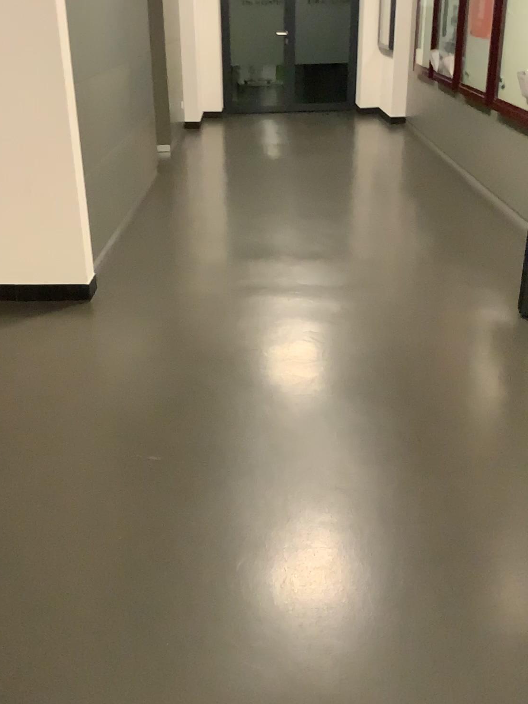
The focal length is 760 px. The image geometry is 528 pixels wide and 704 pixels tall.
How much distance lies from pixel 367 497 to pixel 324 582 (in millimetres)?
423

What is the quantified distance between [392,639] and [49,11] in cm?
306

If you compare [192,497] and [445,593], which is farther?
[192,497]

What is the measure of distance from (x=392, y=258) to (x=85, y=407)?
7.56ft

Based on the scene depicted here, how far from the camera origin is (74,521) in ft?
7.71

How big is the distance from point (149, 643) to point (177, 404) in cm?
122

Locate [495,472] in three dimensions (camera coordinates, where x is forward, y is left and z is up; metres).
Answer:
(2.58, -0.77, -0.40)

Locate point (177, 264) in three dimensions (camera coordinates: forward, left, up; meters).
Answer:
(4.52, 0.52, 0.52)

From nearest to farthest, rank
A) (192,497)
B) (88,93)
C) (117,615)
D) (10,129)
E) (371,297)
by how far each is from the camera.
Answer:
1. (117,615)
2. (192,497)
3. (10,129)
4. (371,297)
5. (88,93)

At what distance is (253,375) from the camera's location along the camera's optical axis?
323cm

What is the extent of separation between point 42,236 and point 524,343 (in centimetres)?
246

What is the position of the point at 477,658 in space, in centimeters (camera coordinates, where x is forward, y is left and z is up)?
(188, -51, -73)

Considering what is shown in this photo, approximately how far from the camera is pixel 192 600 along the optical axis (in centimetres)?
205

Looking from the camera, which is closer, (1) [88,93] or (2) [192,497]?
(2) [192,497]

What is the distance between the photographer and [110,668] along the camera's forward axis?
184 centimetres

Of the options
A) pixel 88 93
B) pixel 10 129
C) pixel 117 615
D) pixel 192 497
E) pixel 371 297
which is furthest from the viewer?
pixel 88 93

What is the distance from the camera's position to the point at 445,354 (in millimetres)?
3383

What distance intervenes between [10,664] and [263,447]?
3.77ft

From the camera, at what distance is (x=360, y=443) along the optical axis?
2.75 metres

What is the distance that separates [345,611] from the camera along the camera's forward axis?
6.59 feet

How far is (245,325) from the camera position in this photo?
146 inches

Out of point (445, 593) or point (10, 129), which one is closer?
point (445, 593)

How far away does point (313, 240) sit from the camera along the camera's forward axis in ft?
16.2
